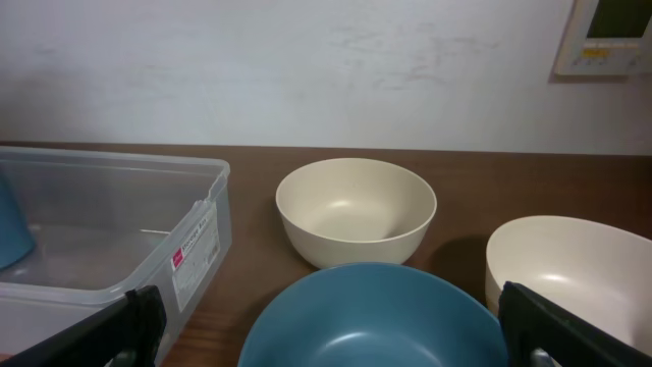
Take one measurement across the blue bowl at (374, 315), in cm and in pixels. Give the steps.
Physical span ≈ 15.2 cm
Opposite edges: (261, 315), (491, 315)
Span in pixels = 491 - 261 = 230 px
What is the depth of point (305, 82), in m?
0.58
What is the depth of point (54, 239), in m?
0.39
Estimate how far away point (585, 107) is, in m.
0.57
